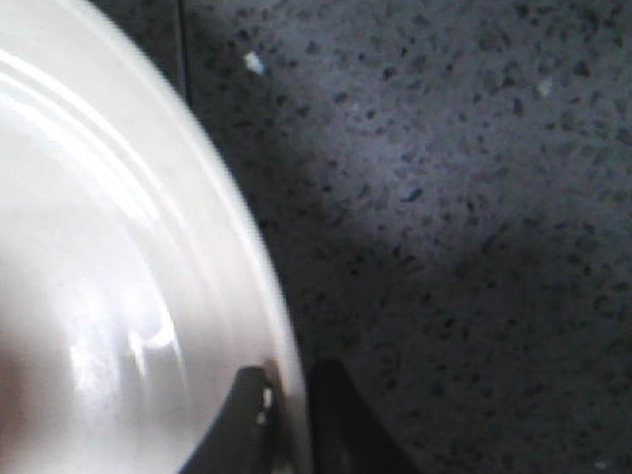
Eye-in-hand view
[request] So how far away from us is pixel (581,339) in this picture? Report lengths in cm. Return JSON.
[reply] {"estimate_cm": 13.1}
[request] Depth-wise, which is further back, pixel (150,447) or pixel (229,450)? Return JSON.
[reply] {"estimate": "pixel (150,447)"}
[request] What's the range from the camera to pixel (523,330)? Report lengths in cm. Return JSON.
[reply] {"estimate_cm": 13.2}
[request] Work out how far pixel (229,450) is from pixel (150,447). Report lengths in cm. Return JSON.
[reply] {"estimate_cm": 5.7}
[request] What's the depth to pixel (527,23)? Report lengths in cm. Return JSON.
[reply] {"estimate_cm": 12.9}
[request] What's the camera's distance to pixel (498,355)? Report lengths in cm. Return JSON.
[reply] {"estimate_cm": 13.3}
